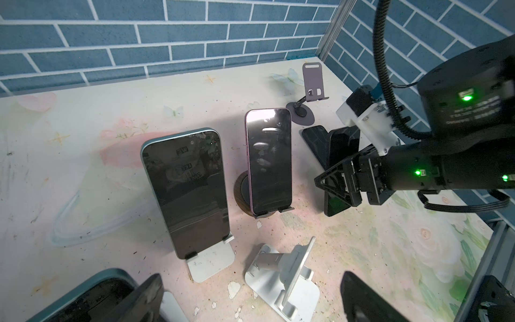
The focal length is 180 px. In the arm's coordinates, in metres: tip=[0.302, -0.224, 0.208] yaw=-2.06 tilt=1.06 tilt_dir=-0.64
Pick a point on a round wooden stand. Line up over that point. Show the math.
Round wooden stand: pixel (240, 192)
Spot straight below the gripper: (217, 288)
Gap right in the image ≈ 0.027 m
Gap up in the image ≈ 0.138 m
Image right, in the arm's axes = (cos(yaw), sin(yaw)) = (cos(-2.06), sin(-2.06)) = (-0.470, -0.883)
Image up, in the arm's axes = (-sin(yaw), cos(yaw)) = (0.883, -0.470)
Move = gap right × image right + gap up × image up = 0.027 × (-0.470, -0.883) + 0.138 × (0.883, -0.470) = (0.109, -0.089) m
Goal = tip + move = (0.302, -0.224) + (0.109, -0.089) = (0.411, -0.313) m
Length of the move = √(0.109² + (-0.089)²) = 0.141 m
Lined up already (within 0.02 m)? 0.141 ≥ 0.02, so no
